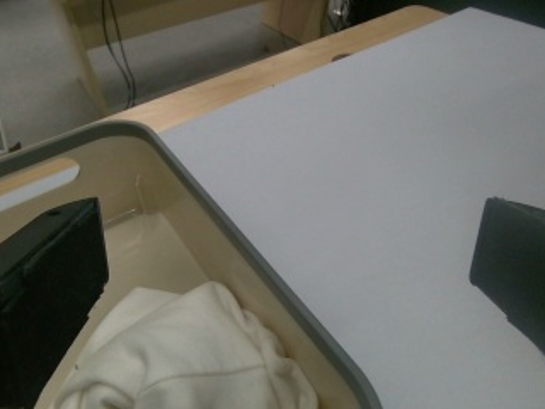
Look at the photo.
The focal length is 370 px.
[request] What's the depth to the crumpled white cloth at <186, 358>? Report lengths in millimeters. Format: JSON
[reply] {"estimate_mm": 158}
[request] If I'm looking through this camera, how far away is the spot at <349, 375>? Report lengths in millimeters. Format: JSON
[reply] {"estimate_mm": 146}
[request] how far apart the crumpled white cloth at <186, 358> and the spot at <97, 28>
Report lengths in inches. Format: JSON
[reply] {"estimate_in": 62.1}
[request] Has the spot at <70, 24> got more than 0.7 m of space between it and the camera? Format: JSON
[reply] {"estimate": true}
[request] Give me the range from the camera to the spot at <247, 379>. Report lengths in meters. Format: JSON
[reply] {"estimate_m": 0.173}
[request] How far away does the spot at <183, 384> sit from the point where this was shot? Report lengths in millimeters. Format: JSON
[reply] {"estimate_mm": 146}
